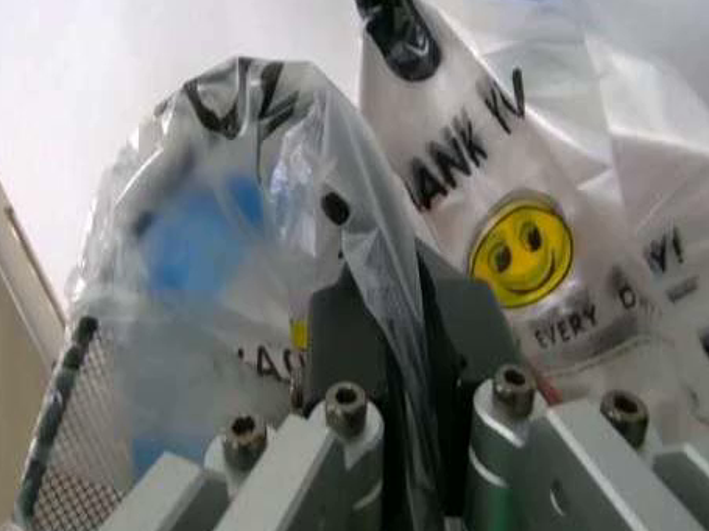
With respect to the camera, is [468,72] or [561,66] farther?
[468,72]

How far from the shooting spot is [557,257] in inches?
15.67

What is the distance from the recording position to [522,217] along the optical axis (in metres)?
0.415

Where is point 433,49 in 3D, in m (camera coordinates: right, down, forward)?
(0.067, -0.138, 0.435)

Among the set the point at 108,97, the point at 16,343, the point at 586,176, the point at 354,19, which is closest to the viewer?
the point at 586,176

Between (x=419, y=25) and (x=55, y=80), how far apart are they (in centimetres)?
58.9

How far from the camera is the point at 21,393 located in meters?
1.816

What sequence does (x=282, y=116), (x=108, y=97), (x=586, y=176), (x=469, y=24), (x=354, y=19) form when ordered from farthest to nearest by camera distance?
(x=108, y=97)
(x=354, y=19)
(x=469, y=24)
(x=586, y=176)
(x=282, y=116)

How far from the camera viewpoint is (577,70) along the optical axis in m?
0.315

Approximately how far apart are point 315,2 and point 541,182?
25.1 centimetres

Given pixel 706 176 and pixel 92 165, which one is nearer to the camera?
pixel 706 176

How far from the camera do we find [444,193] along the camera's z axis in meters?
0.467

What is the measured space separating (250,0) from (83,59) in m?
0.315

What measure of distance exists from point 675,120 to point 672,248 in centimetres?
6.2

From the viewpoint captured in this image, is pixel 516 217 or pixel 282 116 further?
pixel 516 217

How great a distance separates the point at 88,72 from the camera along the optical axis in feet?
2.273

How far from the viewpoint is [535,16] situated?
346 millimetres

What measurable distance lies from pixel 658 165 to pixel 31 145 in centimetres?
88.2

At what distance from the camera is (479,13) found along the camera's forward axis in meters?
0.366

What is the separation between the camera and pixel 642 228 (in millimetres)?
349

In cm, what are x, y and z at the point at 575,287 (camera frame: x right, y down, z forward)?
(16.8, 1.3, 39.3)

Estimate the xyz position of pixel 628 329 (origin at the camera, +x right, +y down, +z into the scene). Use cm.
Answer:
(20.1, 3.5, 37.8)

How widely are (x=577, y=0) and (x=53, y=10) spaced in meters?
0.683
